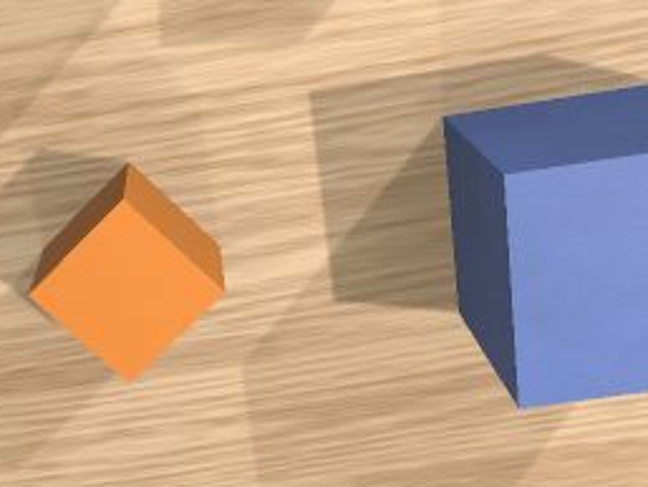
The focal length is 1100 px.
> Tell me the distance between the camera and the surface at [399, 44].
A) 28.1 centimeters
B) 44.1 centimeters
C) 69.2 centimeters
A) 28.1 centimeters
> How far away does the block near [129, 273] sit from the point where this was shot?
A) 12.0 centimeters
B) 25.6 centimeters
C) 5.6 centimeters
B) 25.6 centimeters
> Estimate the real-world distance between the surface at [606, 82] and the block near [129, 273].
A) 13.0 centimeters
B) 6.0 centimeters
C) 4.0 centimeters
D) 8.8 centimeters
A) 13.0 centimeters
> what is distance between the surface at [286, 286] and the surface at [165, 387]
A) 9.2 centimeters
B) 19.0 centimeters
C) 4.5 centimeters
C) 4.5 centimeters
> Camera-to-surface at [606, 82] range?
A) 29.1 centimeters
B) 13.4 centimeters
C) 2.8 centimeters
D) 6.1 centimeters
A) 29.1 centimeters
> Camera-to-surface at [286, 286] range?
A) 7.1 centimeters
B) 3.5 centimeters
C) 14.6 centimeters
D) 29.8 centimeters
D) 29.8 centimeters
